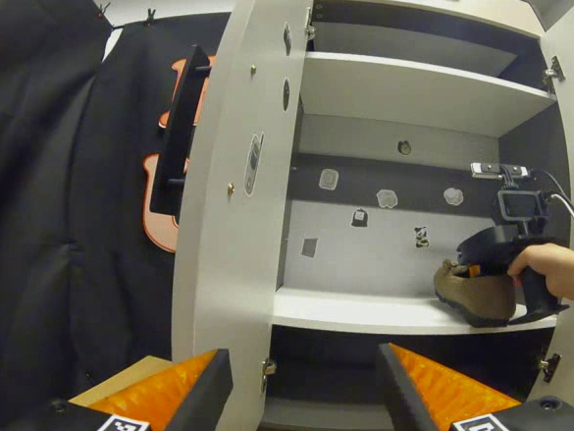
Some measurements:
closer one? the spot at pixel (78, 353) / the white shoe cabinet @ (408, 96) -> The white shoe cabinet @ (408, 96) sits closer.
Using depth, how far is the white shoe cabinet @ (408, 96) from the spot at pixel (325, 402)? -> Somewhere around 71.8 centimetres.
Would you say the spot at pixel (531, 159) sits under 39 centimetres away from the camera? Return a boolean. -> false
